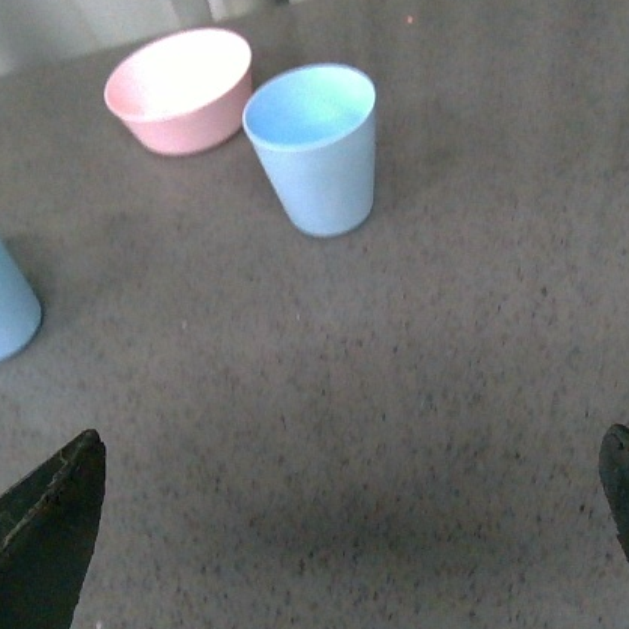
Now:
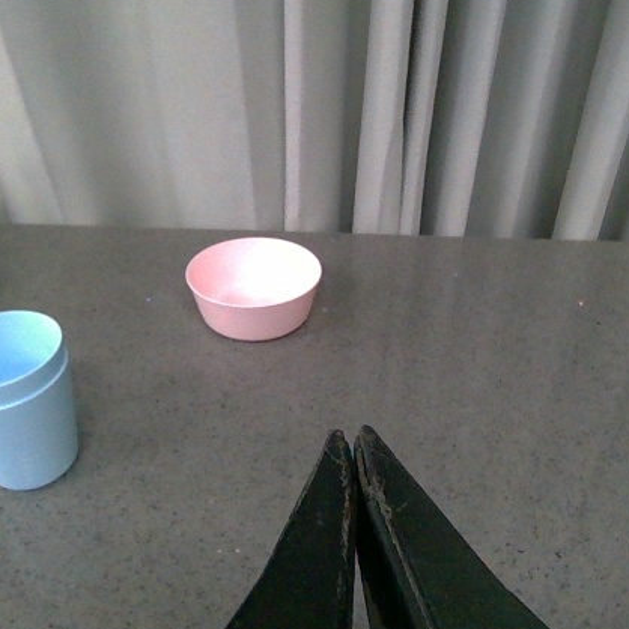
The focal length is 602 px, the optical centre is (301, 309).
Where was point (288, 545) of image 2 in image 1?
on the gripper
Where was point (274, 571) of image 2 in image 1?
on the gripper
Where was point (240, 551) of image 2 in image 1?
[220, 365]
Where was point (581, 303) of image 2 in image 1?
[556, 13]
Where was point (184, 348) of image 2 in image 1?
[128, 179]
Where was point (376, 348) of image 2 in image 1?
hidden
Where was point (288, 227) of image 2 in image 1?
[215, 14]
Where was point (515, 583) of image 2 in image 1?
[501, 329]
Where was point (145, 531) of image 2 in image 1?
[125, 369]
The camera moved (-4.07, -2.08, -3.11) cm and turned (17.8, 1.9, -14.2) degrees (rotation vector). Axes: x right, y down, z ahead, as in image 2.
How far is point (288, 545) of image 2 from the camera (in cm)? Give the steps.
Same point in image 1: it moves with the camera, so can't triangulate
Depth by eye ≈ 7.1 cm
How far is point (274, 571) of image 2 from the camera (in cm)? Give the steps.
Same point in image 1: it moves with the camera, so can't triangulate
Depth by eye ≈ 6.7 cm
